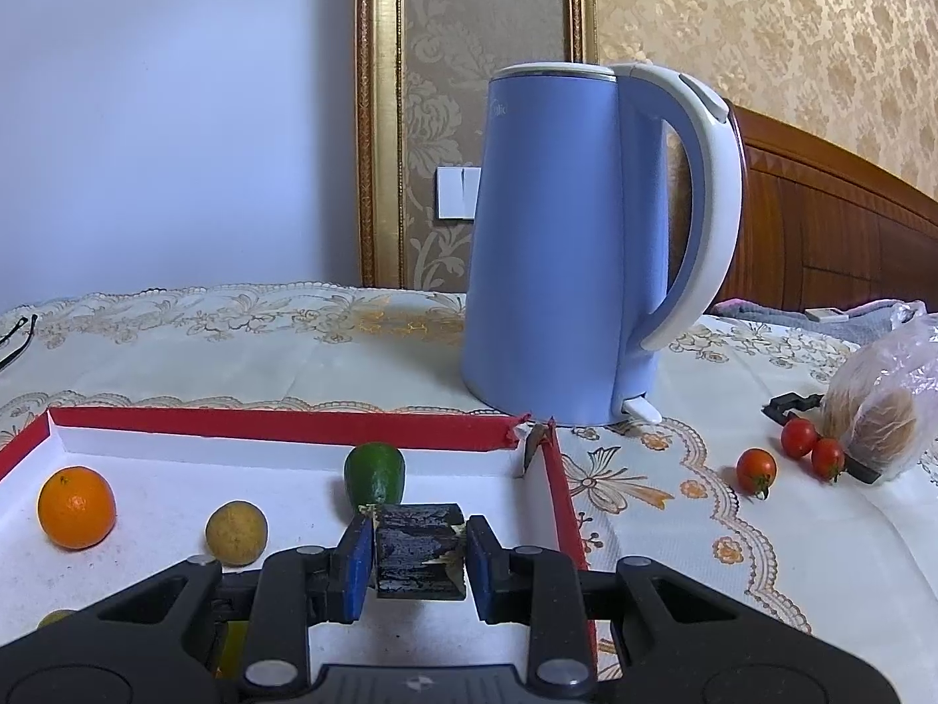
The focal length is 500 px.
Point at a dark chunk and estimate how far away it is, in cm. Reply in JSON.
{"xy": [421, 554], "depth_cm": 12.6}
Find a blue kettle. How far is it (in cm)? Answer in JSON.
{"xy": [501, 106], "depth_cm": 27.0}
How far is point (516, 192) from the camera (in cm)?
27.9
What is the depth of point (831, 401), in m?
0.28
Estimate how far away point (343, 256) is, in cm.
91.2
